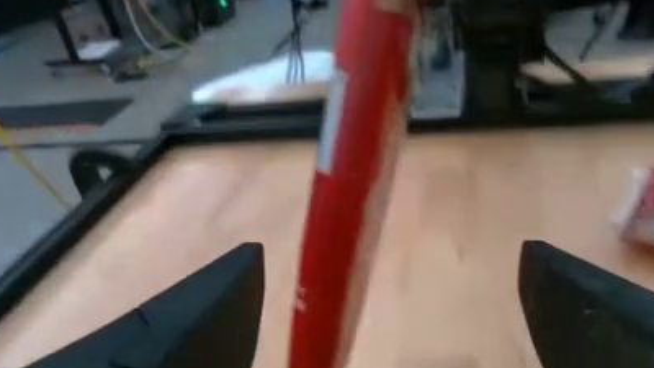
> Is pixel 84,49 nearer the camera than pixel 345,257, or is it the reverse?
pixel 345,257
> Is pixel 152,17 nearer the camera than pixel 412,36, or is it the reverse?
pixel 412,36
> Is pixel 76,126 nearer the camera than pixel 306,277, or is it the reverse?
pixel 306,277
> Give an estimate of the distance between pixel 412,36 and pixel 76,126. [m] Digits only.
3.46
> From where this photo was taken, how far away is pixel 23,62 in m? Digits only.
4.79
> Find the distance between pixel 152,17 and pixel 84,49. [m] Digits only.
0.58
